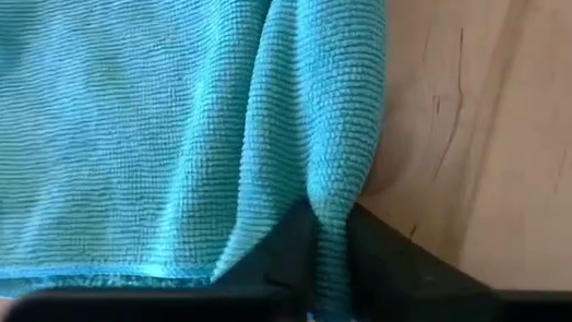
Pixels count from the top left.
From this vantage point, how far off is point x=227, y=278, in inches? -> roughly 2.5 in
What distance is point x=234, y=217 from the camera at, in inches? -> roughly 4.3 in
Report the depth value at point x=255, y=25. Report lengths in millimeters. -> roughly 113 mm
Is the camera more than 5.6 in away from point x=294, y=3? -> no
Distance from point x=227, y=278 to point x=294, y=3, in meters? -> roughly 0.080 m
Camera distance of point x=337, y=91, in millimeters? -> roughly 95 mm
